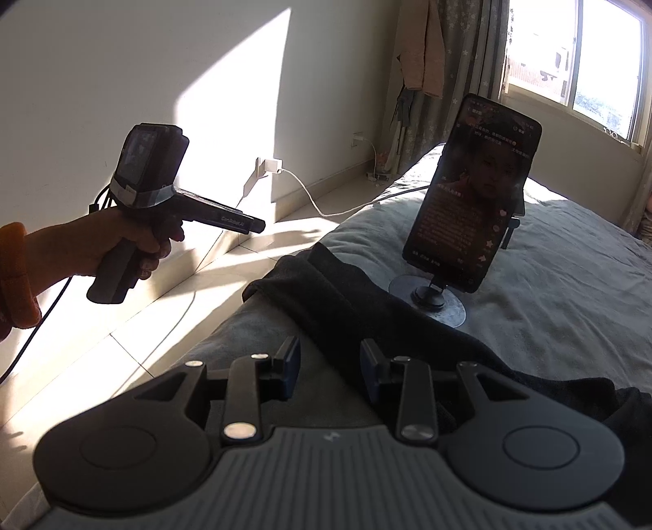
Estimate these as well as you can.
Please determine whether the black garment @ (366, 322) is closer to the camera than point (501, 68).
[a] No [b] Yes
Answer: b
From where this photo was taken, how far away is the bed @ (570, 310)?
[a] 24.6 inches [b] 11.8 inches
Answer: b
Please report the distance between the lens and point (483, 334).
[a] 4.7 inches [b] 9.8 inches [c] 20.6 inches
Answer: b
